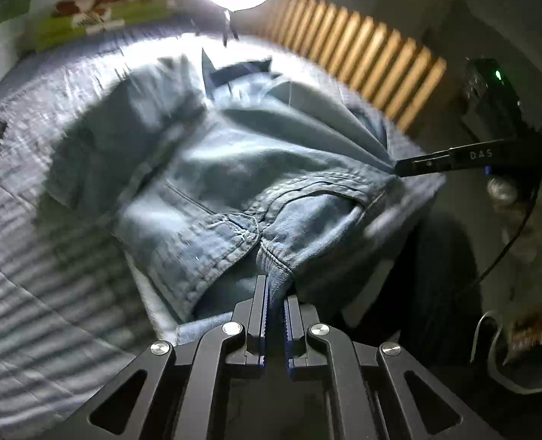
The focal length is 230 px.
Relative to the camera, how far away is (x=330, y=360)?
6.4 cm

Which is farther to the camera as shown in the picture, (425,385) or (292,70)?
(292,70)

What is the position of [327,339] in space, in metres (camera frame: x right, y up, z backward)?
(0.020, -0.042, -0.074)

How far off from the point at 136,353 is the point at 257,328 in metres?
0.188

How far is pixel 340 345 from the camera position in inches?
2.75

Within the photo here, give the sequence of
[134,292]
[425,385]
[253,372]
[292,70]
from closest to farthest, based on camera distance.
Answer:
[425,385] < [253,372] < [134,292] < [292,70]

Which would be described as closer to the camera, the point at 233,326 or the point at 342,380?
the point at 342,380

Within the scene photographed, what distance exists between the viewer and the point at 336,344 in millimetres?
71

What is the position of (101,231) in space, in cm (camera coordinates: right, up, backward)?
(-21.1, -1.4, -23.5)

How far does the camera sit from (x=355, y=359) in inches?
2.44

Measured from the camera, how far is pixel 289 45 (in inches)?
35.54

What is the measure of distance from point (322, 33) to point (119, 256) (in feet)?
3.396

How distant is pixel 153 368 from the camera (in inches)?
2.20

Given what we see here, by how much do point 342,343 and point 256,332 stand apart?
0.032 meters

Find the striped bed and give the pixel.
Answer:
(47, 285)

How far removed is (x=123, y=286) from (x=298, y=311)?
21.2cm

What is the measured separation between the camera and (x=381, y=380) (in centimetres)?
5.7

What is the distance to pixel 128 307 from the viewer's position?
202 millimetres
